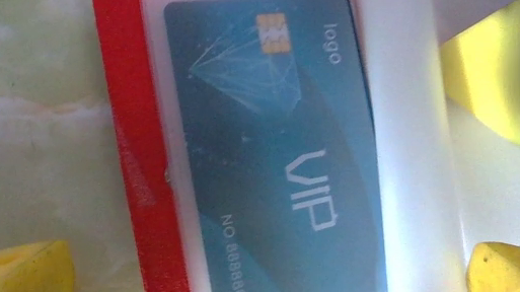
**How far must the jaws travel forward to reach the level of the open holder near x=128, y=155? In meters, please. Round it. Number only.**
0.01

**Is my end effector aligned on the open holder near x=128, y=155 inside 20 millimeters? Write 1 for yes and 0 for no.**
0

